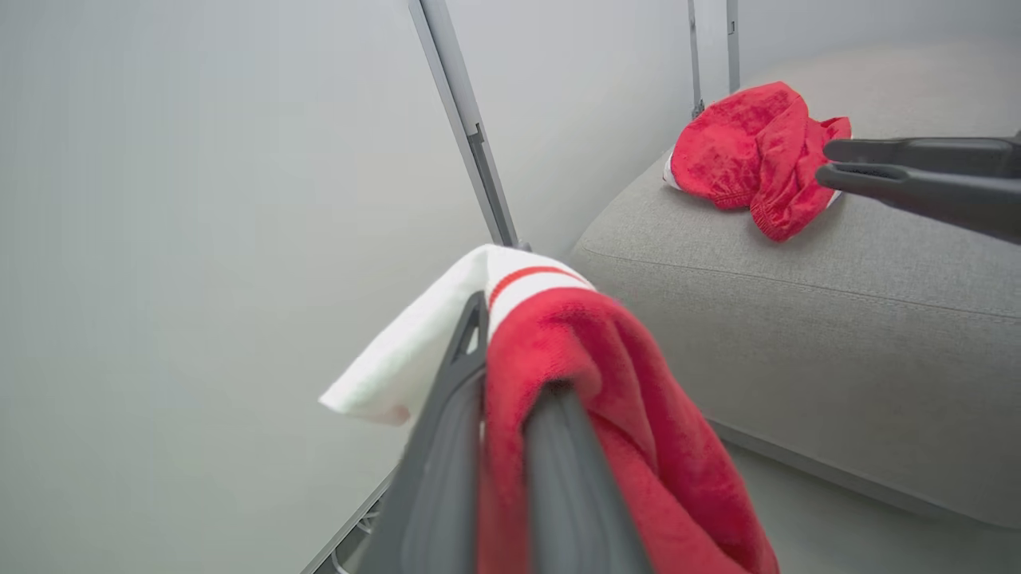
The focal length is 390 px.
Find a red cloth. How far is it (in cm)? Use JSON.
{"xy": [746, 160], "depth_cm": 43.4}
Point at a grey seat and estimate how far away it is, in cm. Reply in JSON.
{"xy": [838, 336], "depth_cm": 34.6}
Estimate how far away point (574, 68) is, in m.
0.878
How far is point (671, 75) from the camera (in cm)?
124.9
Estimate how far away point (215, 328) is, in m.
0.444
